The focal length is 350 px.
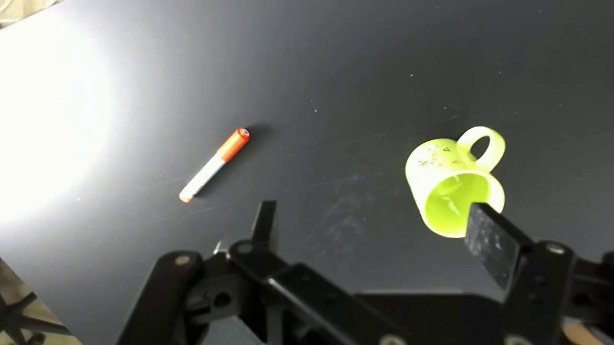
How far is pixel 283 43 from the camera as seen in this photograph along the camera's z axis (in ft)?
1.335

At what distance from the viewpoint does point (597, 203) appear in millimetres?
478

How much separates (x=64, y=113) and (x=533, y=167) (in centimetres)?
61.6

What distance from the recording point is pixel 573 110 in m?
0.422

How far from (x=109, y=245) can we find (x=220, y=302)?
0.534 meters

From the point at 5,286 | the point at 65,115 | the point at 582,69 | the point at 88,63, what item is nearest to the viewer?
the point at 582,69

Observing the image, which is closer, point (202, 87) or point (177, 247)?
point (202, 87)

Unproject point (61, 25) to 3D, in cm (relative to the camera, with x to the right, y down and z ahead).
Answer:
(-28.9, -17.5, 41.1)

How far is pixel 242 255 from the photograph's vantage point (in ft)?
0.365

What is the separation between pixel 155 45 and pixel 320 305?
422 mm

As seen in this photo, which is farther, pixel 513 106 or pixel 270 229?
pixel 513 106

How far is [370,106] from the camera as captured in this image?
43.4cm

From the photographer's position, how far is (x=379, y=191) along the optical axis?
1.597ft

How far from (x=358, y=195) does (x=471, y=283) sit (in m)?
0.242

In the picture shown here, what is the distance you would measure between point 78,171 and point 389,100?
0.439m

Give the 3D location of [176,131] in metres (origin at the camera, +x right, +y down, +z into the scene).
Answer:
(-0.174, -0.057, 0.463)

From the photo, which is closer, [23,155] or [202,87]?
[202,87]

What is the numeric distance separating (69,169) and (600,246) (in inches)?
30.25

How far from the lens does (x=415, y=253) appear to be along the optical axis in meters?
0.531

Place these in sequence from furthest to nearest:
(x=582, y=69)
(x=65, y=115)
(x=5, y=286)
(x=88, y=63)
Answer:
(x=5, y=286), (x=65, y=115), (x=88, y=63), (x=582, y=69)

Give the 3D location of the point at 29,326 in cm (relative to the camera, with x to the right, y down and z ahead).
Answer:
(-130.7, 71.0, 164.6)

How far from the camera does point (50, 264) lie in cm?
58.4

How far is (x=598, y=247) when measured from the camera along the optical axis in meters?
0.510
